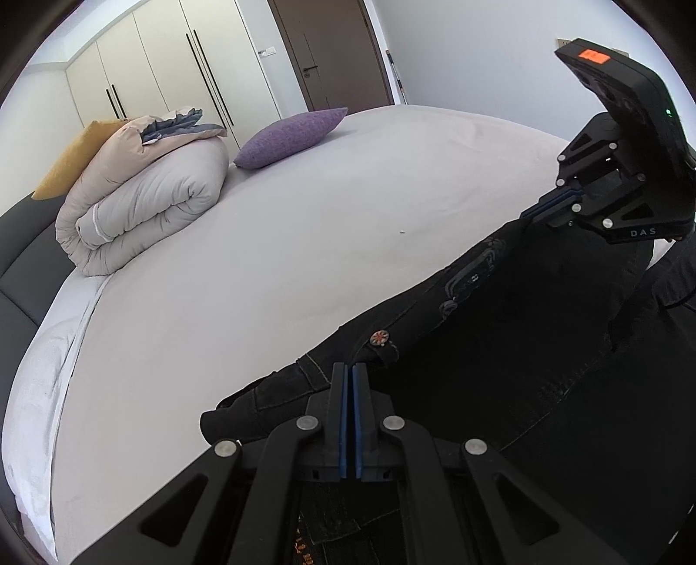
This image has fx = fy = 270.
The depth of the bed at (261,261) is 40 cm.
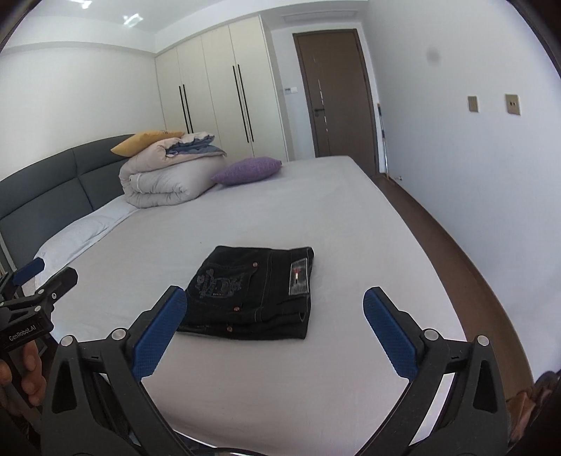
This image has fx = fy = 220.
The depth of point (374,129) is 281 cm.
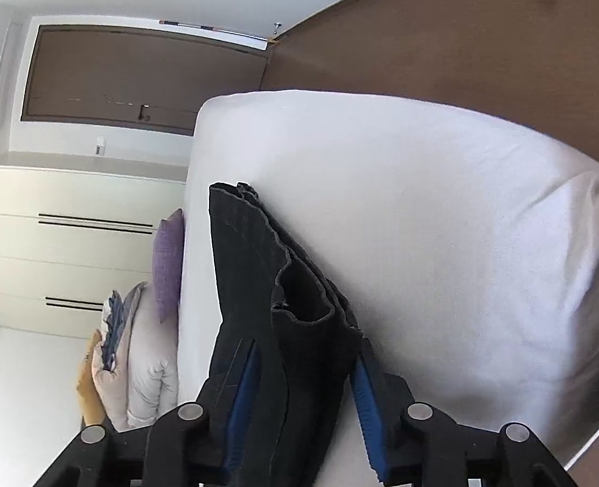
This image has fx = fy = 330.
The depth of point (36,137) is 229 cm.
